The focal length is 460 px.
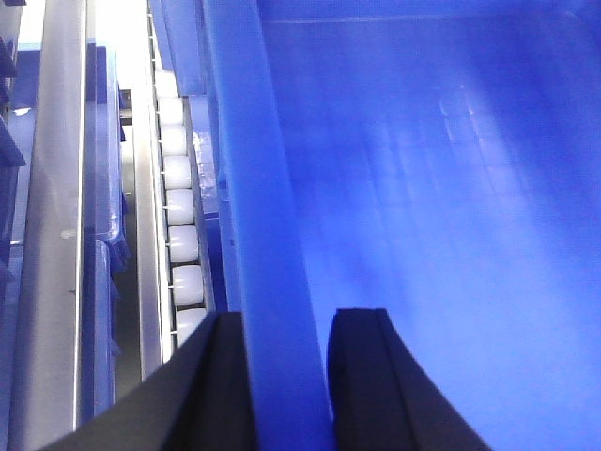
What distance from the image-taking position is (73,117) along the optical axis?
1.302ft

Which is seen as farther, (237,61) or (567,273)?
(567,273)

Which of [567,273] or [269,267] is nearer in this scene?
[269,267]

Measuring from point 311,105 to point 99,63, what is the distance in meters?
0.26

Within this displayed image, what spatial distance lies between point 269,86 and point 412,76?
0.23 metres

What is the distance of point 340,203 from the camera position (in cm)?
28.2

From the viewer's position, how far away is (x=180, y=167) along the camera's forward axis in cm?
42.7

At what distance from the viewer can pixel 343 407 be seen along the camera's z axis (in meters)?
0.08

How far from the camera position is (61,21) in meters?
0.44

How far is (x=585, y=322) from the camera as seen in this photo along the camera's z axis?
11.55 inches

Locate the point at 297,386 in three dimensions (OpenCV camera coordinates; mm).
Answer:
(1, 33, 85)

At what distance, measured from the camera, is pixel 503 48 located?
35.4 cm

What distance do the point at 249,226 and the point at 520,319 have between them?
0.739ft

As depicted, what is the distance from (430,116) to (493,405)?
0.607 ft

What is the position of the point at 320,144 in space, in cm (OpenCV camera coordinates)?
(1.9, -3.9, 29.1)

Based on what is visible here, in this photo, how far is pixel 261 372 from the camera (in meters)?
0.09

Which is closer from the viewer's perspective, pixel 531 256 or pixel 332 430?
pixel 332 430

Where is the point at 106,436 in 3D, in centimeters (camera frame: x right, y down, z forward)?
(-2.6, 3.2, 6.5)

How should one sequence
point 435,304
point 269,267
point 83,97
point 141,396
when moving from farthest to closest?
point 83,97 > point 435,304 > point 269,267 > point 141,396

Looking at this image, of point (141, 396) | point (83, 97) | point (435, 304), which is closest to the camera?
point (141, 396)

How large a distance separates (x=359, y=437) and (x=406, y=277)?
0.21 m

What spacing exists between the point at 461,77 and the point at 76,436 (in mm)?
333

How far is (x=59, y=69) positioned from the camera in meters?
0.42
